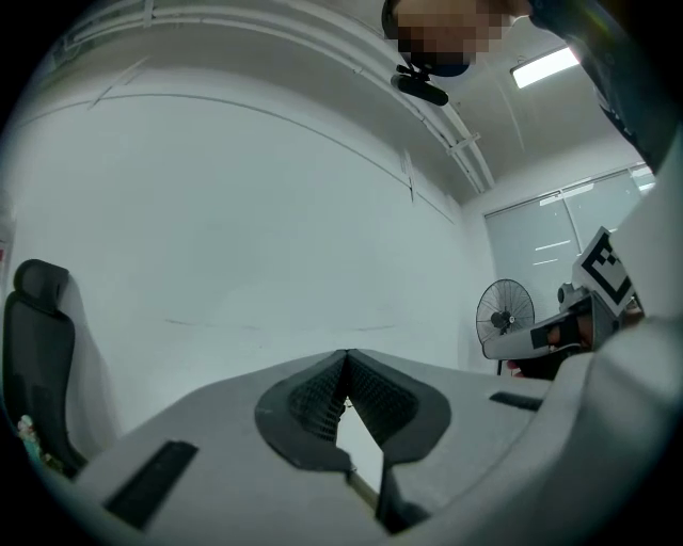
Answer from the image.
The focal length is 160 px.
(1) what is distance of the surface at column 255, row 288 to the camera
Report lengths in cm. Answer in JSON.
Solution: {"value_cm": 54.8}
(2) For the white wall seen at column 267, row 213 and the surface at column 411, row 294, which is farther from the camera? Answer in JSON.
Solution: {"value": "surface at column 411, row 294"}
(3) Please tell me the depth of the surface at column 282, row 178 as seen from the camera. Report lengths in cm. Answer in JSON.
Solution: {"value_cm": 67.5}
